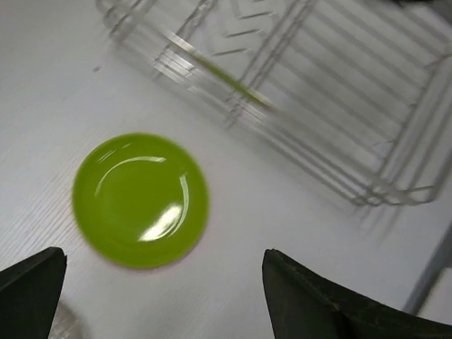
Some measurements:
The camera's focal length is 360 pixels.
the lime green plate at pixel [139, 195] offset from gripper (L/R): left by 3.6 cm
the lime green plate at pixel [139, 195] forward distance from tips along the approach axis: 19.6 cm
